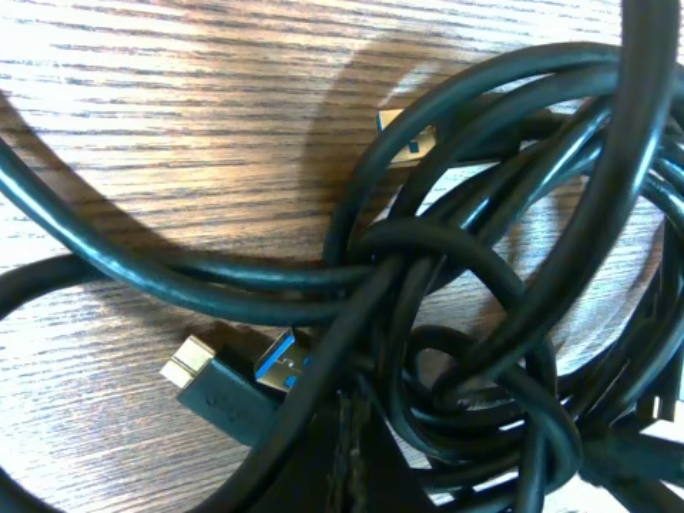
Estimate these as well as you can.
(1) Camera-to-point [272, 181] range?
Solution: 9.8cm
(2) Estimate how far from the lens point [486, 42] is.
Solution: 10.9cm
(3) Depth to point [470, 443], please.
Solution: 10.8cm
